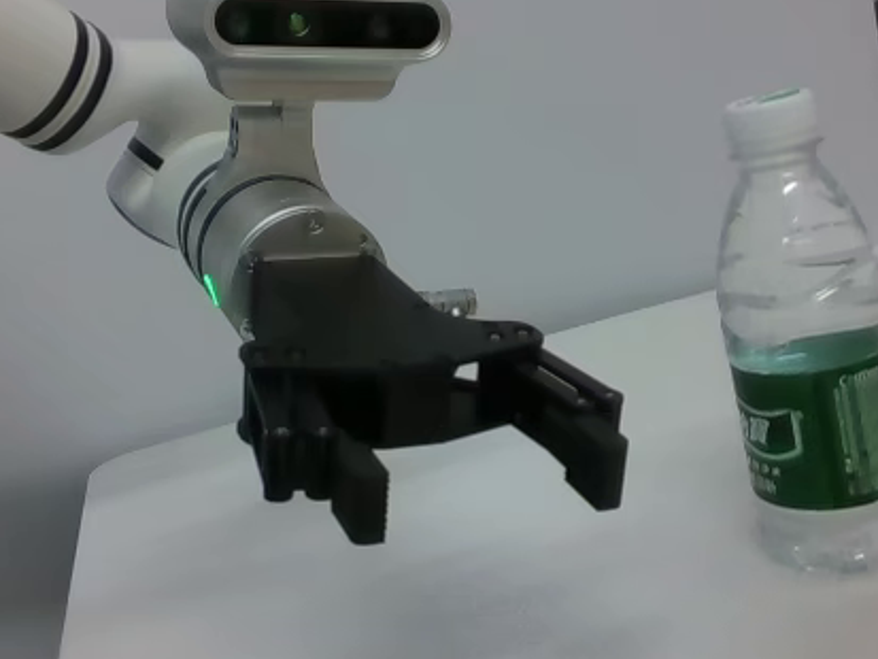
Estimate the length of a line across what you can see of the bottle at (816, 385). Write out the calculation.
True size: about 18.0 cm
Edge pixels: (770, 95), (846, 572)
Apparent size = sqrt((846 - 770)^2 + (572 - 95)^2) = 483 px
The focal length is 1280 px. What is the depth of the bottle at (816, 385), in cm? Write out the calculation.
Distance = focal length * true size / apparent size = 1280 * 18.0 / 483 = 47.7 cm
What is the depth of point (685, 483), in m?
0.598
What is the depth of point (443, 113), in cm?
87.4
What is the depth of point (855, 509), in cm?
47.2
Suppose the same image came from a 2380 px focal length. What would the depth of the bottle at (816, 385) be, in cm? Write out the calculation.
Distance = focal length * true size / apparent size = 2380 * 18.0 / 483 = 88.7 cm
